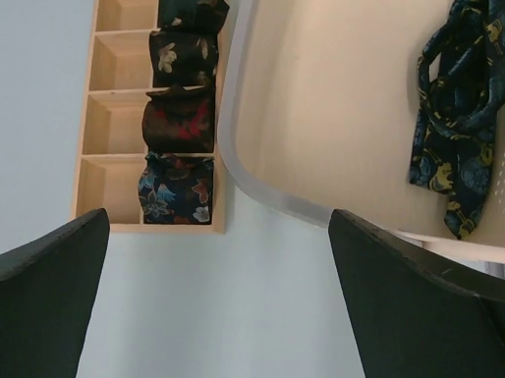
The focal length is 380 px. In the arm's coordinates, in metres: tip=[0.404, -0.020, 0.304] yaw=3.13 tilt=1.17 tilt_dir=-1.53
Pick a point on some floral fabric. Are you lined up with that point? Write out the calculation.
Floral fabric: at (477, 43)
Spot straight below the gripper: (251, 249)
Error right in the picture: about 0.243 m
Error up in the picture: about 0.197 m
Picture right, in the arm's axes = (cos(yaw), sin(yaw)) = (cos(3.13), sin(3.13)) = (-1.000, 0.012)
Picture up, in the arm's axes = (-sin(yaw), cos(yaw)) = (-0.012, -1.000)
Move = error right * picture right + error up * picture up = 0.243 * (-1.000, 0.012) + 0.197 * (-0.012, -1.000) = (-0.245, -0.194) m
Goal = tip + move = (0.404, -0.020) + (-0.245, -0.194) = (0.159, -0.214) m
Distance to move = sqrt((-0.245)^2 + (-0.194)^2) = 0.313 m
Lined up (within 0.02 m)? 0.313 >= 0.02, so no
